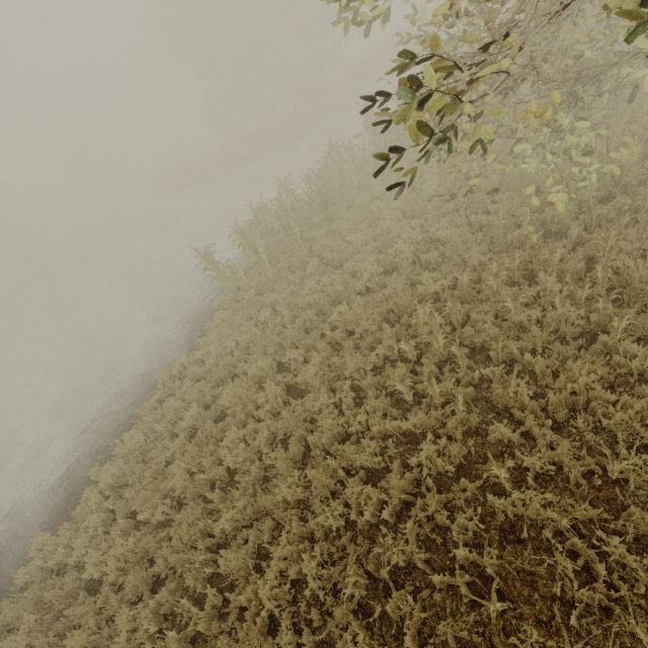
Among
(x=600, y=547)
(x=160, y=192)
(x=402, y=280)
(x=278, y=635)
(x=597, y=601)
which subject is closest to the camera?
(x=597, y=601)

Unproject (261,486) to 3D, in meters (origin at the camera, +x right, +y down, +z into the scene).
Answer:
(-1.19, 3.10, 6.19)

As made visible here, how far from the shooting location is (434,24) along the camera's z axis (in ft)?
15.4

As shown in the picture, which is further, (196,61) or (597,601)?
(196,61)

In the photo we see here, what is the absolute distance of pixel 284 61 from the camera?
26.6 metres

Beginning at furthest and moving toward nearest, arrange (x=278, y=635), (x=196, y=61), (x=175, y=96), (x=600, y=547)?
(x=175, y=96) > (x=196, y=61) > (x=278, y=635) > (x=600, y=547)

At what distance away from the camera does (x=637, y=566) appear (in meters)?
3.49

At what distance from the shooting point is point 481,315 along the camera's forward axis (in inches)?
245

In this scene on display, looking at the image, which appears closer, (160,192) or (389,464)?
(389,464)

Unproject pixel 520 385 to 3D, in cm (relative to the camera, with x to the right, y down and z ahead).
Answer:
(289, 90, 476)

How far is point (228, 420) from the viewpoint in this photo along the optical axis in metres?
7.24

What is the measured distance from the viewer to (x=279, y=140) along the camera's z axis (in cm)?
2559

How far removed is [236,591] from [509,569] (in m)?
3.93

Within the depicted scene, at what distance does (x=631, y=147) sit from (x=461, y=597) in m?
6.37

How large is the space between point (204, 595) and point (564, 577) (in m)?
5.27

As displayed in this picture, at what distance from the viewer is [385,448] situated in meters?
5.68

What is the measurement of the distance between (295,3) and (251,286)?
24.7 meters

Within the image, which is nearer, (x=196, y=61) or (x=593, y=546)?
(x=593, y=546)

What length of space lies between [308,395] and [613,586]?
499 cm

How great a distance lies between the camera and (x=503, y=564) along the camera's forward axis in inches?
158

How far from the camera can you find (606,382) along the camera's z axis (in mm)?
4586

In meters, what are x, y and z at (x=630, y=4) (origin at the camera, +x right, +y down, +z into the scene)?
(1.76, -1.83, 1.86)
